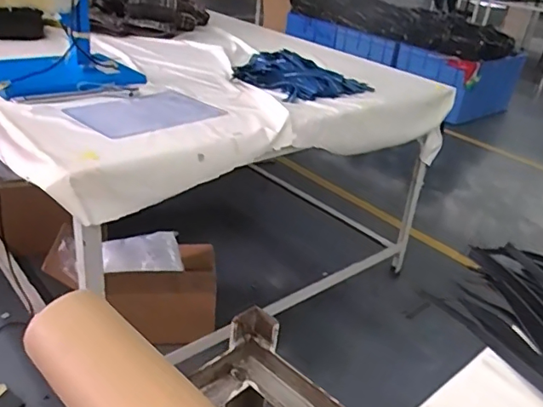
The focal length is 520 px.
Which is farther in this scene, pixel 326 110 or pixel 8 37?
pixel 8 37

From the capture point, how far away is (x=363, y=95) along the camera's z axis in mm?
1582

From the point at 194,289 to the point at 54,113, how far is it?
2.138 feet

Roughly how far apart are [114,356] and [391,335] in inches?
71.40

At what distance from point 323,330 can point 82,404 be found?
1548 millimetres

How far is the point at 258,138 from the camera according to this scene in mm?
1168

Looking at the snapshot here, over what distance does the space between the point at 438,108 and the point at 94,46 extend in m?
1.154

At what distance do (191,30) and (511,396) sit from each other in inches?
80.41

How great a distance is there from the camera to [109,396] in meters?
0.321

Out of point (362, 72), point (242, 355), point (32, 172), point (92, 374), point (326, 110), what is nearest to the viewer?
point (92, 374)

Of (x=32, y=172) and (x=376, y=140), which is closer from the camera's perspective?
(x=32, y=172)

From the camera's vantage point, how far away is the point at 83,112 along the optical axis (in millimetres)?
1240

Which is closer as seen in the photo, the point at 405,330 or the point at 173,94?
the point at 173,94

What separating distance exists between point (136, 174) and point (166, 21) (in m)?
1.219

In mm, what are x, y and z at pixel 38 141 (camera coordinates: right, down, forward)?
(-462, -122, 1024)

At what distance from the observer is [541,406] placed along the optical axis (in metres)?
0.506

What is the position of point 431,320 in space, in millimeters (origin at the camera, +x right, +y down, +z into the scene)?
(649, 476, 2100)

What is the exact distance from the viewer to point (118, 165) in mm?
962

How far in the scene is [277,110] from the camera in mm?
1276

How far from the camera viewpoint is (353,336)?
1.899 meters

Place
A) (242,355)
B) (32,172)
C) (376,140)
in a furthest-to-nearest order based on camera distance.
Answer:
(376,140) → (32,172) → (242,355)

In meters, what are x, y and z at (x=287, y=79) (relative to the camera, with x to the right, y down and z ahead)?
(0.046, -0.365, 1.523)

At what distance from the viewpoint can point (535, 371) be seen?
0.547 m
